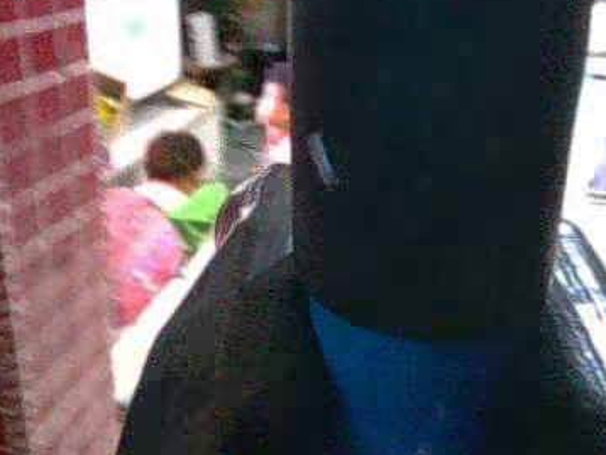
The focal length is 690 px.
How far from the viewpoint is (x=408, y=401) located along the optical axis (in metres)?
0.061

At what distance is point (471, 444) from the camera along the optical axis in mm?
65

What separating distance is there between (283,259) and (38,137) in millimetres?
615

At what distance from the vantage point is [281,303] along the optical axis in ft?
0.207

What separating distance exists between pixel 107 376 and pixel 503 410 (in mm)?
830

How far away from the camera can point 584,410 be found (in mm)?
58

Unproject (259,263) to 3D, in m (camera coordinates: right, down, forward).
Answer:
(-0.004, 0.003, 0.066)

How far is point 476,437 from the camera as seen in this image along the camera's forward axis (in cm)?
6.4

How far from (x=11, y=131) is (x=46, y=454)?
0.343 meters

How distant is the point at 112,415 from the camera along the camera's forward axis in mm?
867

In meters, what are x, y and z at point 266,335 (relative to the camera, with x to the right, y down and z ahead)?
(-0.003, 0.009, 0.061)

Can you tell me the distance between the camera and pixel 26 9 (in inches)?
22.72

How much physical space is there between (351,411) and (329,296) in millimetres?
11

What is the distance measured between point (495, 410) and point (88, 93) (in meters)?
0.693

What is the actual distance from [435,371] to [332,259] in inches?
0.51

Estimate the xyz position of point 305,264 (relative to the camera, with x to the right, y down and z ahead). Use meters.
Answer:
(0.000, 0.003, 0.063)

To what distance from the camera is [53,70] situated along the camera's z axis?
63.2 cm

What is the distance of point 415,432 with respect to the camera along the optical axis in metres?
0.063
